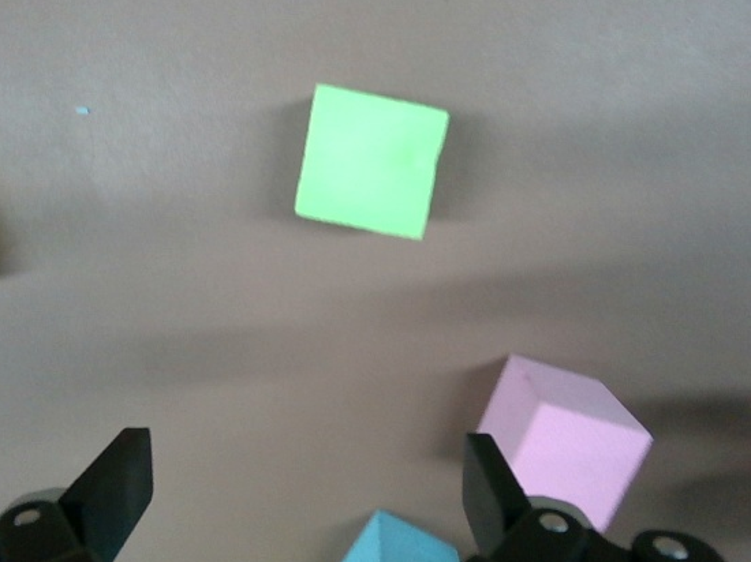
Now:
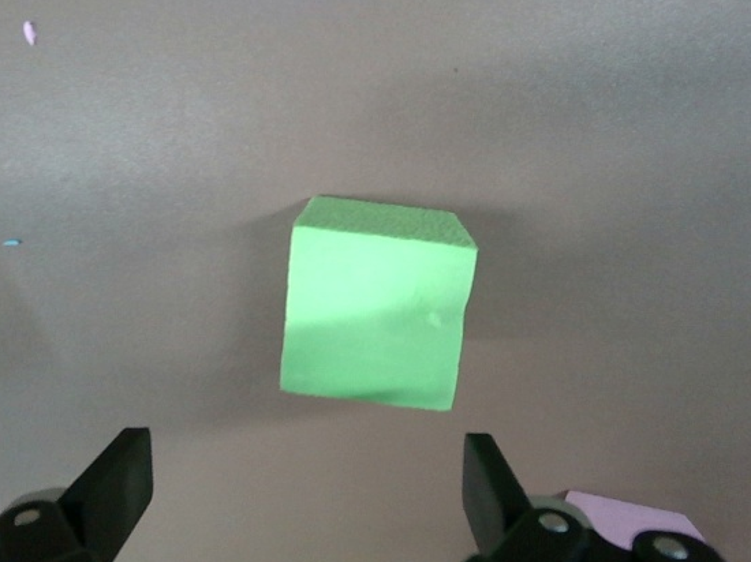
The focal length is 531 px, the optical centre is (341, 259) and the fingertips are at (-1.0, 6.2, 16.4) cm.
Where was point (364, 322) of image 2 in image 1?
[362, 164]
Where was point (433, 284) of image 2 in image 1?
[414, 138]
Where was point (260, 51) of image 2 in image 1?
out of view
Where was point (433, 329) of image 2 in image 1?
[413, 171]
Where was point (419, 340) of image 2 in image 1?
[402, 179]
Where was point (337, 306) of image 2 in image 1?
[344, 150]
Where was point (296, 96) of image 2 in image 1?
[321, 9]
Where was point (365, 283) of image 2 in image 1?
[365, 133]
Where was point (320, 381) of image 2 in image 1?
[327, 207]
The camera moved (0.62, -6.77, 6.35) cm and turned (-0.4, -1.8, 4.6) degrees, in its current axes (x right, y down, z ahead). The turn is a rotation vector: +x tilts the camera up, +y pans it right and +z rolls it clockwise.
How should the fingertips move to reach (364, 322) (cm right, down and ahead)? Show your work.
Match in image 1: (362, 164)
Lens distortion: small
Without the rotation = (362, 164) rotated by (0.4, 1.8, -4.6) degrees = (371, 158)
Parallax in y = 158 − 322 = -164 px
Pixels from centre = 158 − 259 = -101 px
Depth = (focal length × move down − pixels from centre × move ahead) ÷ parallax = (531 × (-6.77) − (-101) × 6.35) ÷ (-164) = (-3594.87 − (-641.35)) ÷ (-164) = -2953.52 ÷ (-164) = 18.0 cm
Right of the camera = (x − centre x) × depth ÷ focal length = (364 − 341) × 18.0 ÷ 531 = 0.8 cm
Down from the camera = (y − centre y) × depth ÷ focal length = (322 − 259) × 18.0 ÷ 531 = 2.1 cm
From the fingertips = (right, down, depth) − fingertips = (0.8, 2.1, 18.0) − (-1.0, 6.2, 16.4) = (1.8, -4.1, 1.6) cm
Between the fingers? no
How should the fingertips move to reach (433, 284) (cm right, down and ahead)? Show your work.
Match in image 1: (414, 138)
Lens distortion: small
Without the rotation = (414, 138) rotated by (0.4, 1.8, -4.6) degrees = (421, 127)
Parallax in y = 127 − 284 = -157 px
Pixels from centre = 127 − 259 = -132 px
Depth = (focal length × move down − pixels from centre × move ahead) ÷ parallax = (531 × (-6.77) − (-132) × 6.35) ÷ (-157) = (-3594.87 − (-838.2)) ÷ (-157) = -2756.67 ÷ (-157) = 17.6 cm
Right of the camera = (x − centre x) × depth ÷ focal length = (433 − 341) × 17.6 ÷ 531 = 3.0 cm
Down from the camera = (y − centre y) × depth ÷ focal length = (284 − 259) × 17.6 ÷ 531 = 0.8 cm
From the fingertips = (right, down, depth) − fingertips = (3.0, 0.8, 17.6) − (-1.0, 6.2, 16.4) = (4.0, -5.4, 1.2) cm
Between the fingers? no
